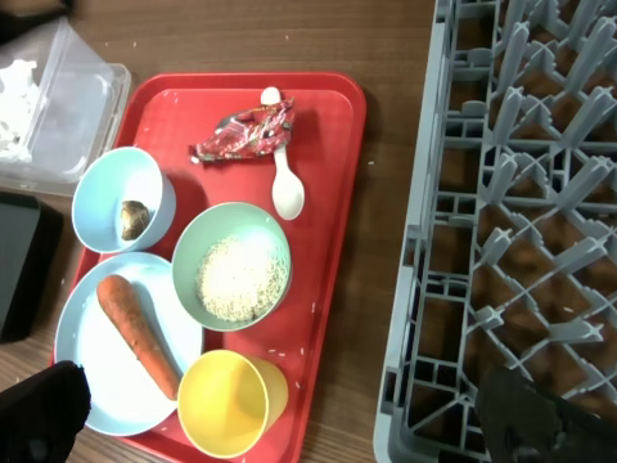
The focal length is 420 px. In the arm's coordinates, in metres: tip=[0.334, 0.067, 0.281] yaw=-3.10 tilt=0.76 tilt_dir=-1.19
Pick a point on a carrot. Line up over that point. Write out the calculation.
Carrot: at (117, 291)
Where the gripper would land: (380, 358)
Error right in the picture ≈ -0.259 m
Error up in the picture ≈ 0.062 m
Picture right, in the arm's axes = (cos(yaw), sin(yaw)) = (cos(-3.10), sin(-3.10)) = (-0.999, -0.042)
Picture up, in the arm's axes = (-sin(yaw), cos(yaw)) = (0.042, -0.999)
Move = error right × picture right + error up × picture up = -0.259 × (-0.999, -0.042) + 0.062 × (0.042, -0.999) = (0.261, -0.051) m
Goal = tip + move = (0.334, 0.067) + (0.261, -0.051) = (0.595, 0.016) m
Distance to move = √(0.261² + (-0.051)²) = 0.266 m
Lined up before moving (within 0.02 m)? 0.266 ≥ 0.02, so no
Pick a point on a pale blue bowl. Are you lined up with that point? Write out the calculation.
Pale blue bowl: at (122, 178)
Where the gripper would land: (380, 358)
Error right in the picture ≈ -0.271 m
Error up in the picture ≈ 0.189 m
Picture right, in the arm's axes = (cos(yaw), sin(yaw)) = (cos(-3.10), sin(-3.10)) = (-0.999, -0.042)
Picture up, in the arm's axes = (-sin(yaw), cos(yaw)) = (0.042, -0.999)
Move = error right × picture right + error up × picture up = -0.271 × (-0.999, -0.042) + 0.189 × (0.042, -0.999) = (0.279, -0.177) m
Goal = tip + move = (0.334, 0.067) + (0.279, -0.177) = (0.613, -0.110) m
Distance to move = √(0.279² + (-0.177)²) = 0.330 m
Lined up (within 0.02 m)? 0.330 ≥ 0.02, so no
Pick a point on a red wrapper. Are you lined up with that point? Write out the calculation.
Red wrapper: at (253, 130)
Where the gripper would land: (380, 358)
Error right in the picture ≈ -0.117 m
Error up in the picture ≈ 0.226 m
Picture right, in the arm's axes = (cos(yaw), sin(yaw)) = (cos(-3.10), sin(-3.10)) = (-0.999, -0.042)
Picture up, in the arm's axes = (-sin(yaw), cos(yaw)) = (0.042, -0.999)
Move = error right × picture right + error up × picture up = -0.117 × (-0.999, -0.042) + 0.226 × (0.042, -0.999) = (0.126, -0.221) m
Goal = tip + move = (0.334, 0.067) + (0.126, -0.221) = (0.460, -0.154) m
Distance to move = √(0.126² + (-0.221)²) = 0.254 m
Lined up (within 0.02 m)? 0.254 ≥ 0.02, so no
